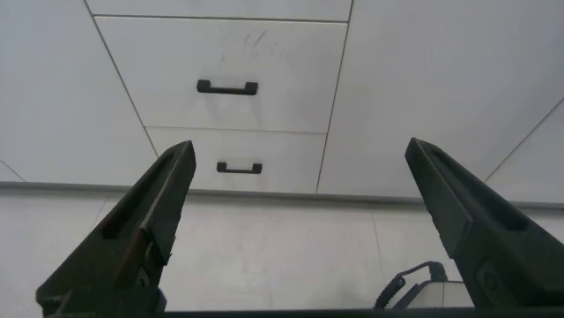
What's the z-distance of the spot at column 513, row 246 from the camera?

Looks like 0.071 metres.

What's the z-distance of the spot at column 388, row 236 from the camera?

Looks like 0.790 metres.

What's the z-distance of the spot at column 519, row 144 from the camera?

Looks like 0.587 metres.

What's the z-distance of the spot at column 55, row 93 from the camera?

Looks like 0.516 metres.

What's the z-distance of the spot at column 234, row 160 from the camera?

Looks like 0.643 metres.

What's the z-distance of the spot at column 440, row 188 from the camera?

Looks like 0.099 metres.

